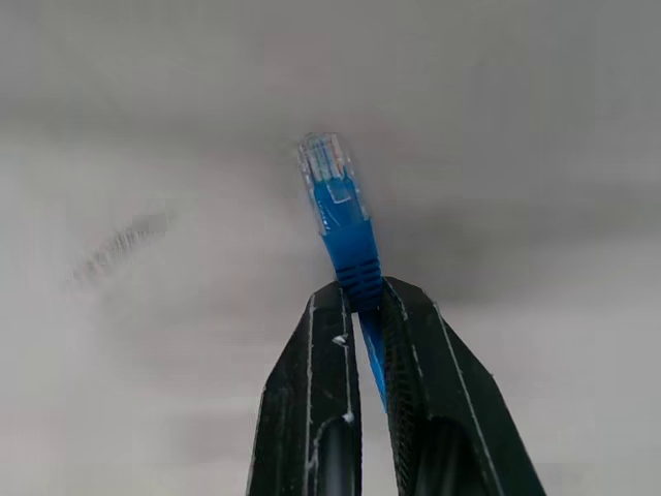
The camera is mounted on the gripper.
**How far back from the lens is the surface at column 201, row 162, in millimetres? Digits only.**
92

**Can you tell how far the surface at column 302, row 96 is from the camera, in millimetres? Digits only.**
90

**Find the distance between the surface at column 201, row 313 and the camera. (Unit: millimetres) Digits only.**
104

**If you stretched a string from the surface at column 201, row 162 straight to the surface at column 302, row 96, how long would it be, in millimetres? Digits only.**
27

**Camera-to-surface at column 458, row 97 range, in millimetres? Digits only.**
95

